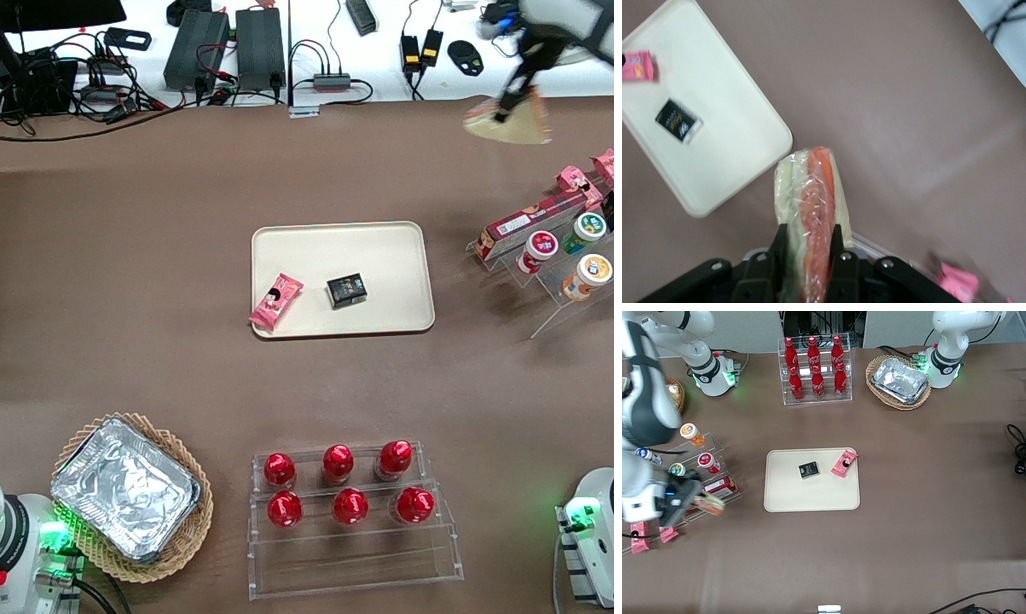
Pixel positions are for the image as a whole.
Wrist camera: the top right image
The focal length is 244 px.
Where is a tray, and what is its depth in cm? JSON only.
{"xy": [748, 164], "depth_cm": 47.7}
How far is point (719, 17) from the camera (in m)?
0.48
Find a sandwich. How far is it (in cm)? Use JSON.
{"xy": [811, 202], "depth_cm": 15.9}
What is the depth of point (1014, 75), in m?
0.43
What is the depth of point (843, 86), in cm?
45.7
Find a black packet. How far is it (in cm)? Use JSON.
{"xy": [679, 120], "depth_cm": 46.2}
